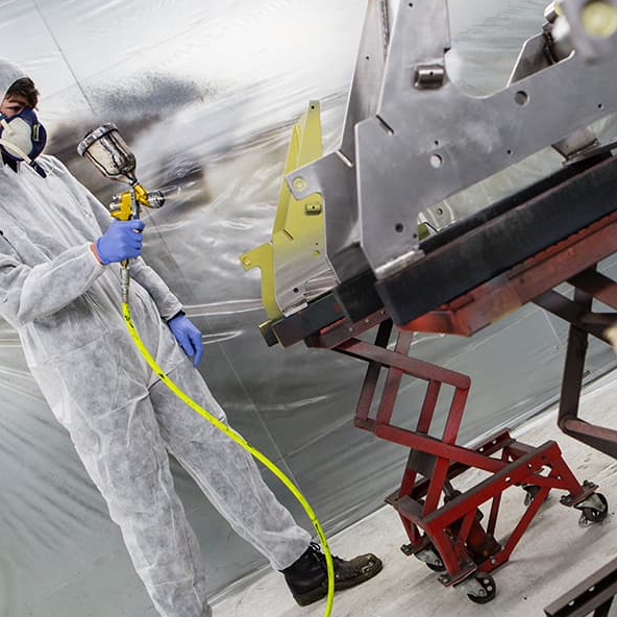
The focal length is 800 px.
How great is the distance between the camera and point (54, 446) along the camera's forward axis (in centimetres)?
278

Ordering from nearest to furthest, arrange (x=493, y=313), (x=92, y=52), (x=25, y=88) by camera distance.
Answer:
(x=493, y=313), (x=25, y=88), (x=92, y=52)

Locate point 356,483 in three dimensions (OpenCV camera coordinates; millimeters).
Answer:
(183, 659, 2998)

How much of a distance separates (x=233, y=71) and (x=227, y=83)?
50mm

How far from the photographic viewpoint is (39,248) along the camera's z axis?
220 centimetres

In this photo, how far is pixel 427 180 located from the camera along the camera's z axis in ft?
4.16

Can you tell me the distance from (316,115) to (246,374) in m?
1.11

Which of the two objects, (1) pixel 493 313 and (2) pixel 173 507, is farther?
(2) pixel 173 507

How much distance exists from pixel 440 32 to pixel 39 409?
2013 millimetres

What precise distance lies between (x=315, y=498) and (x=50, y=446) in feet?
3.20

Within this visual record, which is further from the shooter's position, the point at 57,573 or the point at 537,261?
the point at 57,573

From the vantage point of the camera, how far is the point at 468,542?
83.5 inches

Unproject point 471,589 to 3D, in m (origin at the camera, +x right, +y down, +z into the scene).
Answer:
(0.41, 0.70, 1.98)

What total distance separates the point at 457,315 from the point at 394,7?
0.52m

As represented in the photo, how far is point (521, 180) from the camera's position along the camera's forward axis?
3.15 meters

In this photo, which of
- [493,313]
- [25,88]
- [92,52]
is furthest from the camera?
[92,52]

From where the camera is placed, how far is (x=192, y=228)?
284 centimetres

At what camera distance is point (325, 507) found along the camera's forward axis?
298 cm

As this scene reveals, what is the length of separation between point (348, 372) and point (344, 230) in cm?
154

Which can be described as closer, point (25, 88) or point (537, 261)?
point (537, 261)

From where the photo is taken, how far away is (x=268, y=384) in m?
2.91

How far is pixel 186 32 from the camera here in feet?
9.19

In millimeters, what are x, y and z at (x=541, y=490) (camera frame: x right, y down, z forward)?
(625, 488, 2131)
